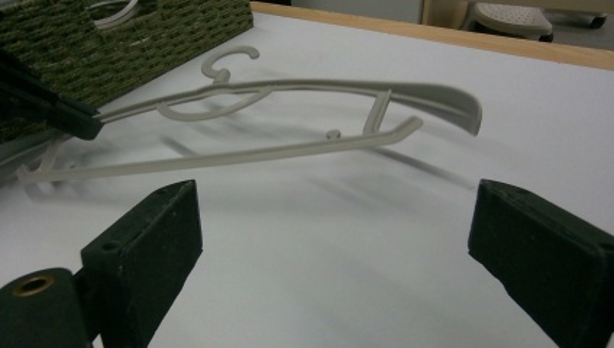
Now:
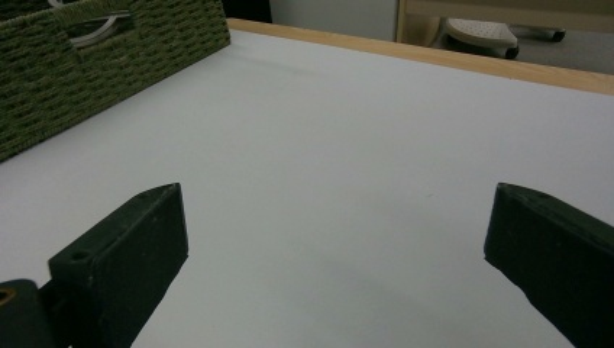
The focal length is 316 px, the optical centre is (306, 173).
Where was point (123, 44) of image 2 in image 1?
[146, 25]
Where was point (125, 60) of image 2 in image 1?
[147, 42]
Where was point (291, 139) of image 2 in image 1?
[319, 125]
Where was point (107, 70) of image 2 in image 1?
[130, 52]
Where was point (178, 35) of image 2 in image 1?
[201, 17]
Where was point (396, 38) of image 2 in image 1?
[421, 20]
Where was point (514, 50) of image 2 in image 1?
[548, 36]
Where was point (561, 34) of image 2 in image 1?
[601, 19]
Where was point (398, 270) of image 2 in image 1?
[439, 268]
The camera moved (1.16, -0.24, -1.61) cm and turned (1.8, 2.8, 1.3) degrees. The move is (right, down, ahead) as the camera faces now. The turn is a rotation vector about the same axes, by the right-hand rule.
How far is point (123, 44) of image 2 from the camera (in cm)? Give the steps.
Match in image 1: (146, 25)
Lens distortion: small
With the camera's turn undone = (146, 25) rotated by (-1.8, -2.8, -1.3) degrees = (125, 37)
Parallax in y = 37 - 44 = -7 px, too small to triangulate
Estimated depth ≈ 40.3 cm
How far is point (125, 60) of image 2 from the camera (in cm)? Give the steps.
Match in image 1: (147, 42)
Lens distortion: small
With the camera's turn undone = (147, 42) rotated by (-1.8, -2.8, -1.3) degrees = (126, 54)
Parallax in y = 54 - 60 = -6 px, too small to triangulate
Estimated depth ≈ 41.1 cm
